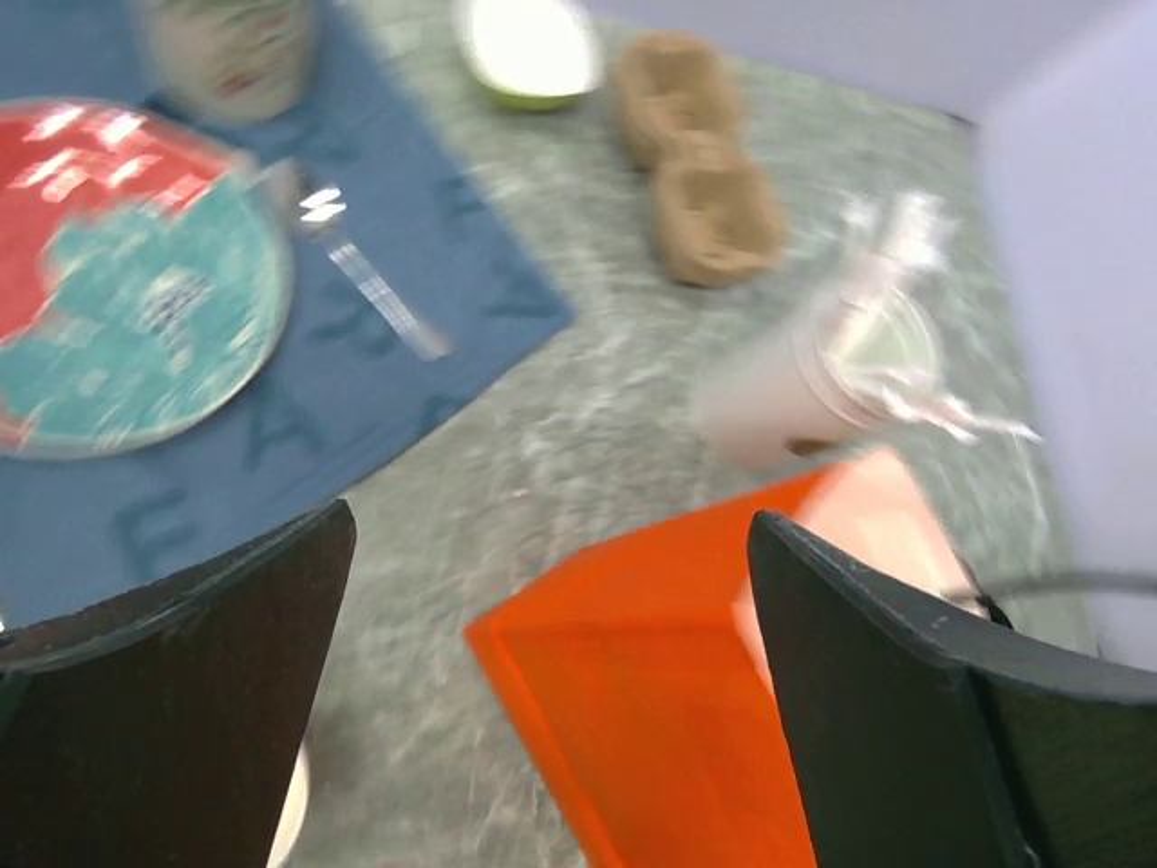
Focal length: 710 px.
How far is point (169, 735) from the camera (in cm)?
8.4
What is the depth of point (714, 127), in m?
0.600
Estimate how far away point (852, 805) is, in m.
0.093
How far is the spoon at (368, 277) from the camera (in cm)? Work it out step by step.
Physical size ≈ 17.4 cm
Edges: (282, 161), (431, 361)
Apparent size = √((431 - 282)² + (361 - 161)²) = 249 px
Depth = focal length × physical size / apparent size = 710 × 17.4 / 249 = 49.6 cm
